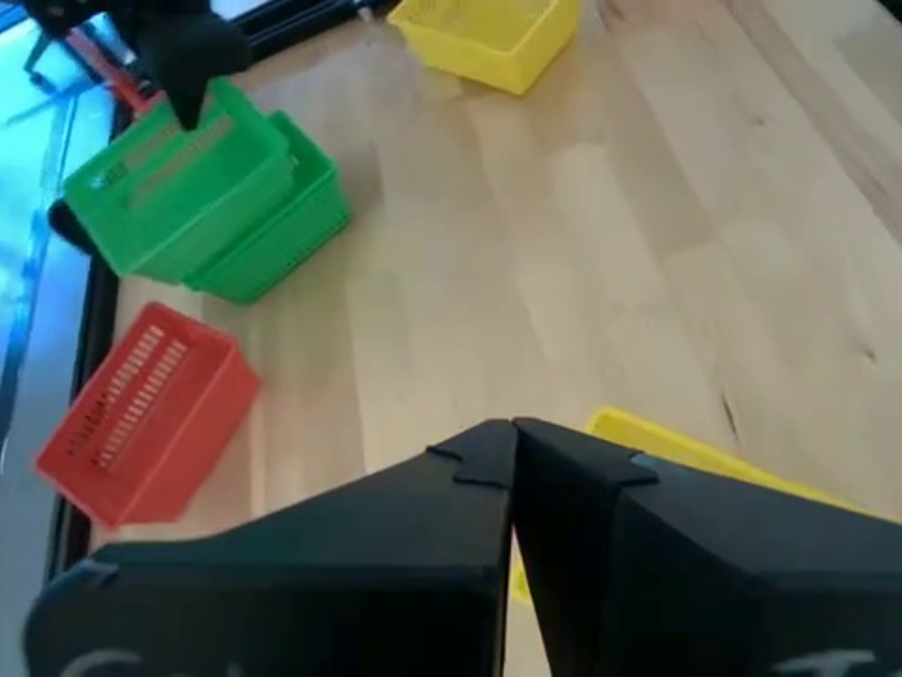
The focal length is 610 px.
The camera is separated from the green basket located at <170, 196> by 51.0 cm.
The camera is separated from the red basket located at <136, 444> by 50.6 cm.
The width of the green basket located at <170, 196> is 16.4 cm.
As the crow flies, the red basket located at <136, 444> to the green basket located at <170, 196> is 21.0 cm.
